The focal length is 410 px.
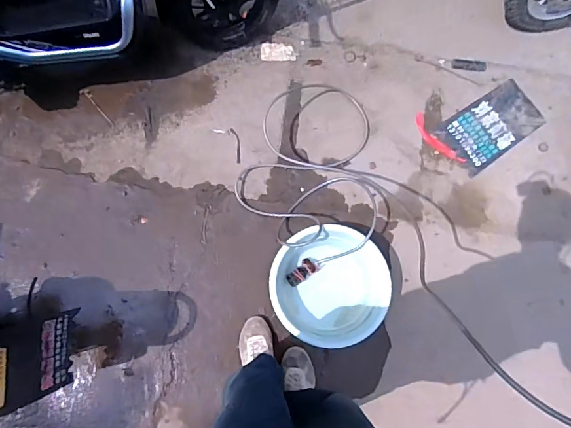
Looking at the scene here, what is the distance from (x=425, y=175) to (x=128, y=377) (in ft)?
3.805

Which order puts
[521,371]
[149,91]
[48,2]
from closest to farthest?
[48,2] → [521,371] → [149,91]

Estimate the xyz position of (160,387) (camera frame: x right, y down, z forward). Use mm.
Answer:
(-389, 537, 1265)

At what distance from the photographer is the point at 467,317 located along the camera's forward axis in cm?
136.6

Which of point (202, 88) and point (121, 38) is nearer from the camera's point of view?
point (121, 38)

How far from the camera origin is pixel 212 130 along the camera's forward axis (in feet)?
4.699

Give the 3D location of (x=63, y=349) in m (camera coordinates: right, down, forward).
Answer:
(-0.622, 0.378, 1.130)

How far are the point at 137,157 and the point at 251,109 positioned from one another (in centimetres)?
42.9

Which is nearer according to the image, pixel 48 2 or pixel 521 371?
pixel 48 2

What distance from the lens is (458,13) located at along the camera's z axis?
147.8 cm

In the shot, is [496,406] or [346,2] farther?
[346,2]

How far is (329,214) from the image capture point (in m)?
1.402

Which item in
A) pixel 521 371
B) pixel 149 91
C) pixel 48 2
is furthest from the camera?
pixel 149 91

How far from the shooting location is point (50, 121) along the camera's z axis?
139.9cm

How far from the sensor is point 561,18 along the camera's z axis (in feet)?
4.385

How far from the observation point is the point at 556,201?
1.403 m

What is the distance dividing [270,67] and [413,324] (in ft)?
3.249

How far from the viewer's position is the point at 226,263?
1352 millimetres

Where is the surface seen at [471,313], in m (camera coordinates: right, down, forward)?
(0.604, 0.322, 1.365)

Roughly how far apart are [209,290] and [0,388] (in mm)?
600

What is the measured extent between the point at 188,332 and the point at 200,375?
0.138m

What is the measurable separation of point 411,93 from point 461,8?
1.174ft

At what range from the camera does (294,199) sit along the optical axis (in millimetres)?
1401
